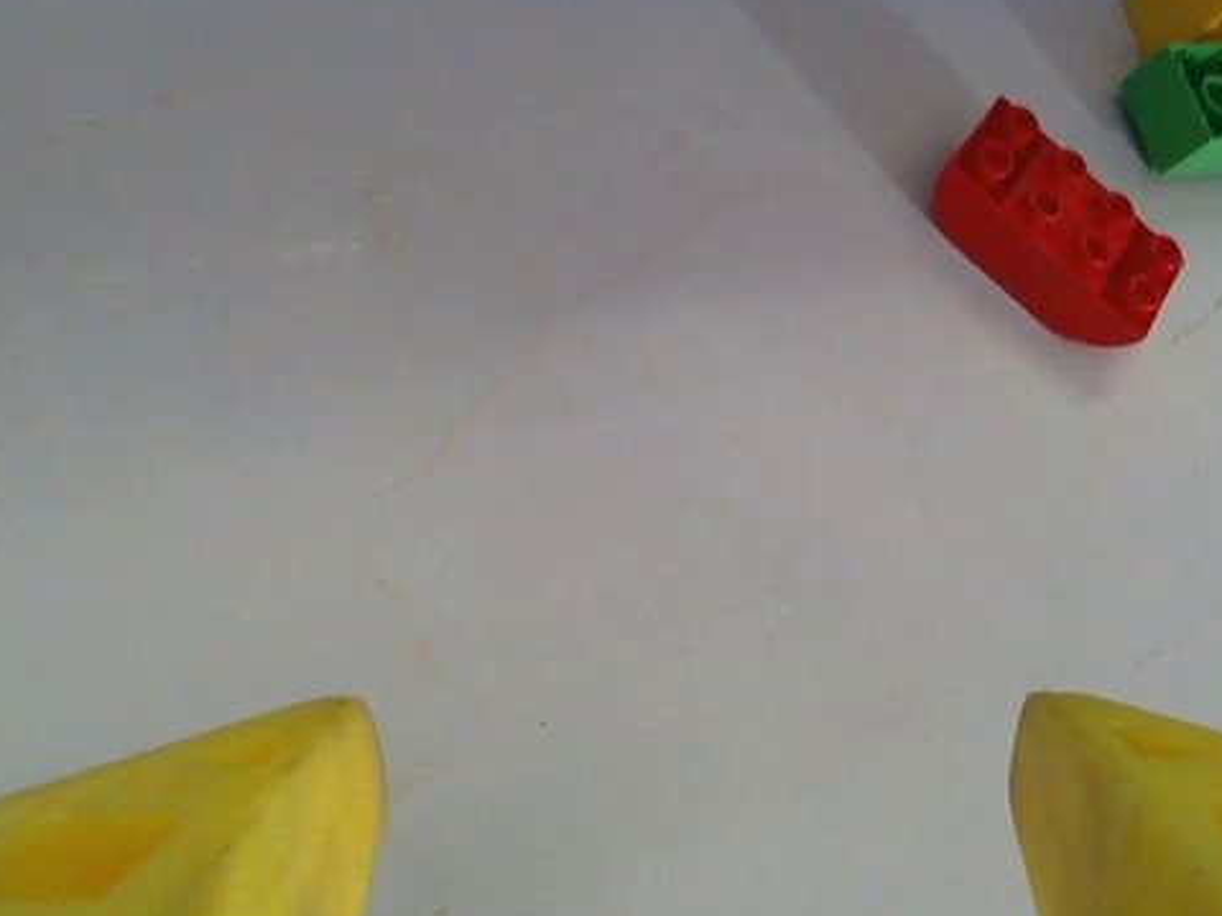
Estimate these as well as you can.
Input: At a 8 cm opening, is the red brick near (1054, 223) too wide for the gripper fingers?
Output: no
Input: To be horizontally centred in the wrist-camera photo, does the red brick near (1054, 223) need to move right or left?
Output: left
